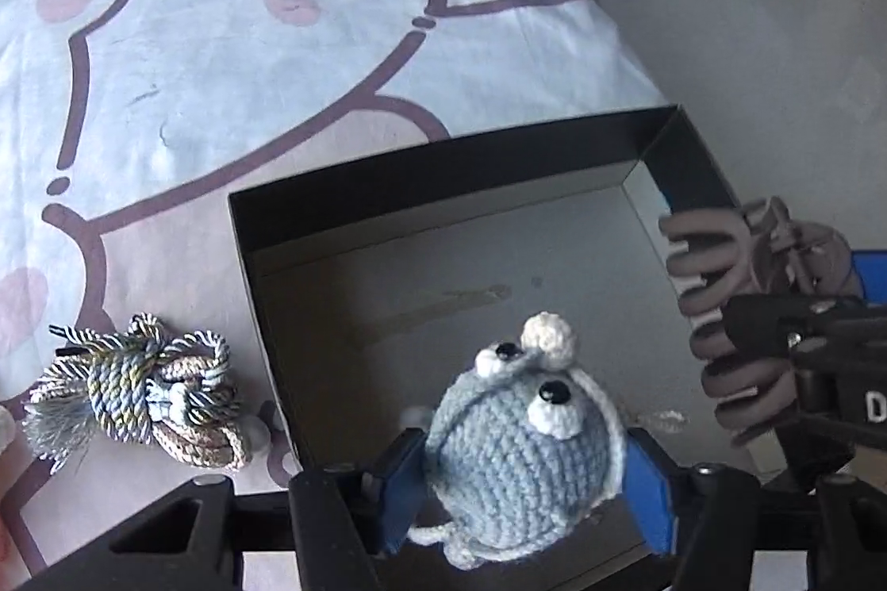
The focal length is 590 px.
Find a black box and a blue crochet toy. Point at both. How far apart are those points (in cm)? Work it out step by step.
Black box: pixel (388, 267), depth: about 25.9 cm
Blue crochet toy: pixel (524, 447), depth: about 13.1 cm
Difference in the image plane: about 7.8 cm
Depth difference = 25.9 - 13.1 = 12.8 cm
Total distance = sqrt(difference in the image plane^2 + depth difference^2) = sqrt(7.8^2 + 12.8^2) = 15.0 cm
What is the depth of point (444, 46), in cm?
32.1
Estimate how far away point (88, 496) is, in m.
0.19
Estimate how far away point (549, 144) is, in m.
0.24
